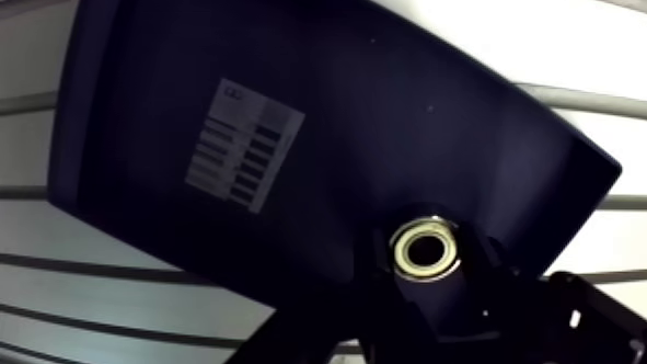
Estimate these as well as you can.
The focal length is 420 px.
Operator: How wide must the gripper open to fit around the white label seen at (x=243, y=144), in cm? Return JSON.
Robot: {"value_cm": 3.6}
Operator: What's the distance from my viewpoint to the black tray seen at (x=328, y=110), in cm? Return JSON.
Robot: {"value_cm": 15.8}
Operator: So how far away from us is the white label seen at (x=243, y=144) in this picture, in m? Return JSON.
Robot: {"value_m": 0.164}
